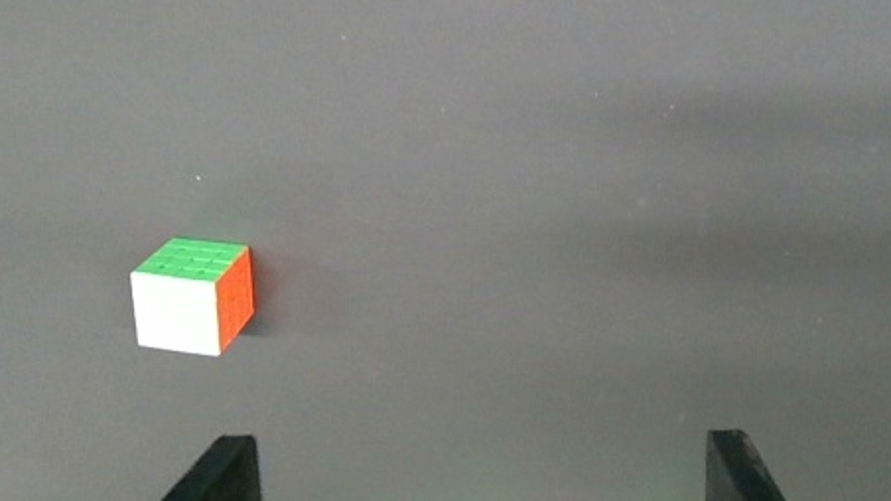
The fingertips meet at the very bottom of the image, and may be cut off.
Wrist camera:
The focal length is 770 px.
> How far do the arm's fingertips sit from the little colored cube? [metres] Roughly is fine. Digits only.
0.44
